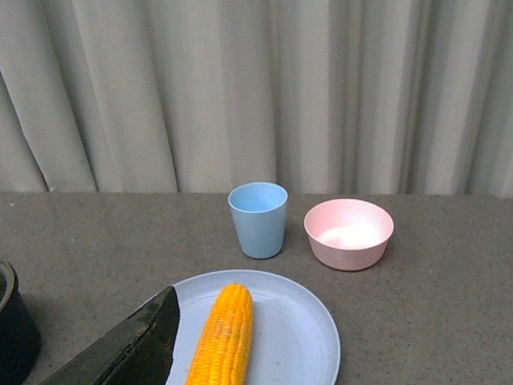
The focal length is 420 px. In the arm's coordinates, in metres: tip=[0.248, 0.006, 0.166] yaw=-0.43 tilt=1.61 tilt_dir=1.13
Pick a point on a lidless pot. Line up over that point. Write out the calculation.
Lidless pot: at (6, 336)
Where the gripper would land: below the picture
Error right in the picture ≈ -0.287 m
Error up in the picture ≈ 0.199 m
Picture right, in the arm's axes = (cos(yaw), sin(yaw)) = (cos(-0.43), sin(-0.43)) = (0.909, -0.417)
Picture up, in the arm's axes = (-sin(yaw), cos(yaw)) = (0.417, 0.909)
Move = error right × picture right + error up × picture up = -0.287 × (0.909, -0.417) + 0.199 × (0.417, 0.909) = (-0.178, 0.301) m
Goal = tip + move = (0.248, 0.006) + (-0.178, 0.301) = (0.070, 0.307) m
Distance to move = √((-0.178)² + 0.301²) = 0.350 m
Lined up before the move (within 0.02 m)? 0.350 ≥ 0.02, so no
